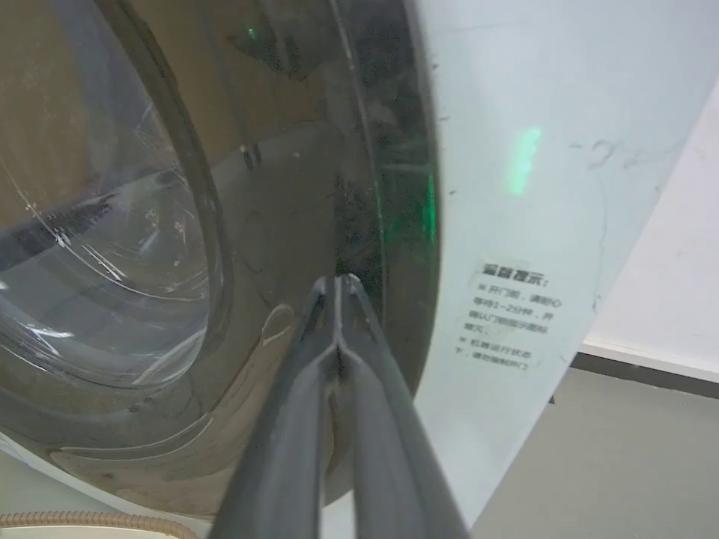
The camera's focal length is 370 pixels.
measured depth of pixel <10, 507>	44 cm
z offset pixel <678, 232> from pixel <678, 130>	51 cm
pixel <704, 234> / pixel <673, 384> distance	34 cm
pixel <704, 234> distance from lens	61 cm
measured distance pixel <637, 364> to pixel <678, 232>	29 cm
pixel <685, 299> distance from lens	67 cm
